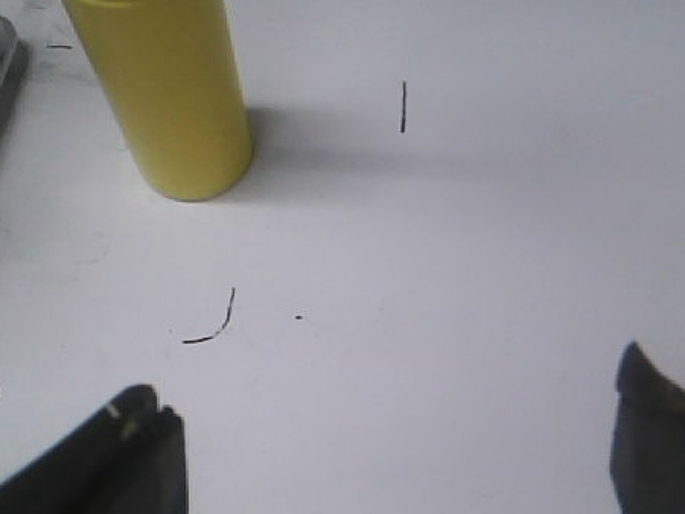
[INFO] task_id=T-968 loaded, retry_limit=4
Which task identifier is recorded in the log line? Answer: The recorded task identifier is T-968.
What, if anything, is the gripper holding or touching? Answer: The gripper does not appear to be holding or touching any object.
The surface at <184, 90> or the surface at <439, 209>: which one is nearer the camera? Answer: The surface at <184, 90>
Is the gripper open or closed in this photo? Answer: It is open.
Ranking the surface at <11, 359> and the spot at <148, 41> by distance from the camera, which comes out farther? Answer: The surface at <11, 359>
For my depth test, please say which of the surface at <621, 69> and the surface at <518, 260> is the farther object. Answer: The surface at <621, 69>
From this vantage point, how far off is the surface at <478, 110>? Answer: Around 437 mm
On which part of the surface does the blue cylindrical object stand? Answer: The cylindrical object is yellow rather than blue, and it stands toward the upper left of the surface.
